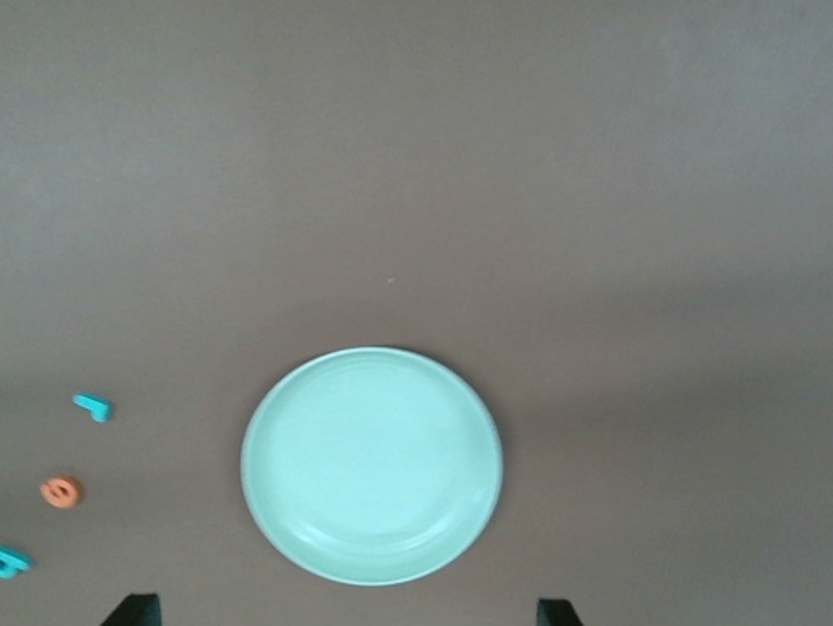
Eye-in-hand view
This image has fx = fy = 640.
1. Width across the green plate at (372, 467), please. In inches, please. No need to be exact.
8
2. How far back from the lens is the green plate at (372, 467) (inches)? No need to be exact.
20
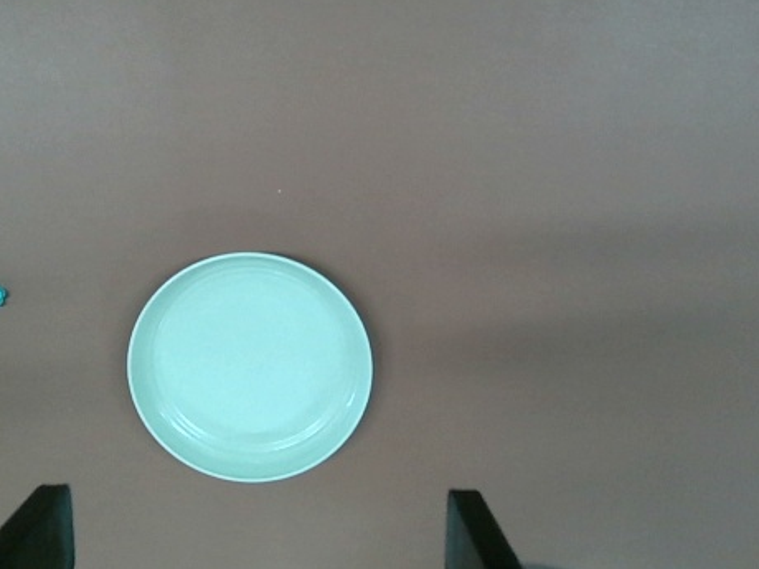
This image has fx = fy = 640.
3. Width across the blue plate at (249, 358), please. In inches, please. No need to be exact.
8
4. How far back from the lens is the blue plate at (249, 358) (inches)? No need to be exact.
21
